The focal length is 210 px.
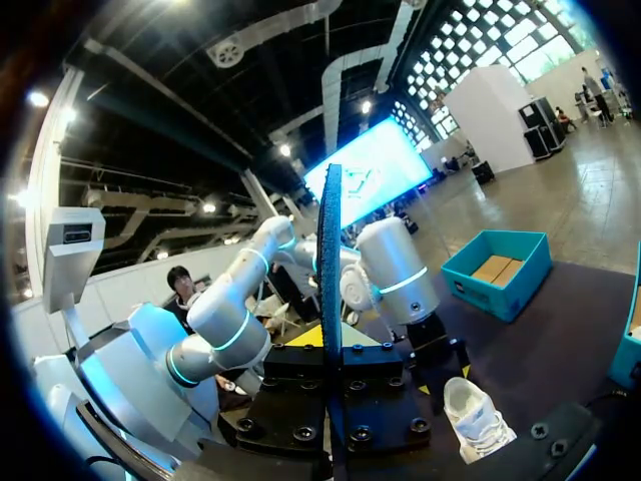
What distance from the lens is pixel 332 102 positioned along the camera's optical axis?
5198mm

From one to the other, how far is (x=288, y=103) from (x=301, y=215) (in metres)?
3.646

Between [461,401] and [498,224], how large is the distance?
9.816 ft

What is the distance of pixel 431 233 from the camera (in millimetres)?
3995

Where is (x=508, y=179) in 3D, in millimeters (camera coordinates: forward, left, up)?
(3391, -3925, 1503)

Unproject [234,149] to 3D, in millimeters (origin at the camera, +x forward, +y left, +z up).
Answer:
(5325, 2969, 2878)

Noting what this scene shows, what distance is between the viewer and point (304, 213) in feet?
23.043

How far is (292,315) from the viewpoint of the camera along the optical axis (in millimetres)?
4292

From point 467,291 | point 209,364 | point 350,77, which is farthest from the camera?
point 350,77

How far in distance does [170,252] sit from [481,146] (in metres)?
8.938

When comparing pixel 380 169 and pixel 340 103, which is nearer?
pixel 380 169

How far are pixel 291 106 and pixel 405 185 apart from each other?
4998 mm

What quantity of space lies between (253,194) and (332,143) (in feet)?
10.553

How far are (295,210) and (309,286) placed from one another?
14.367 ft

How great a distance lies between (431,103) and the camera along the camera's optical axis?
536.7 cm

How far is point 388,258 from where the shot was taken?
345 millimetres

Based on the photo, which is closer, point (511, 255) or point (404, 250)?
point (404, 250)

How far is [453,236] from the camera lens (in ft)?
10.302

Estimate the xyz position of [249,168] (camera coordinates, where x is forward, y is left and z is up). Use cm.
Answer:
(615.6, 275.0, 252.0)

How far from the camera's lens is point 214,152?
4.555 m

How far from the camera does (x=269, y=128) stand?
533.9 centimetres

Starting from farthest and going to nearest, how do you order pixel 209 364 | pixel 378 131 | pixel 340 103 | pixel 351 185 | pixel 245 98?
pixel 340 103 > pixel 245 98 > pixel 351 185 > pixel 378 131 > pixel 209 364

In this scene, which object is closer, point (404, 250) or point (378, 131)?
point (404, 250)
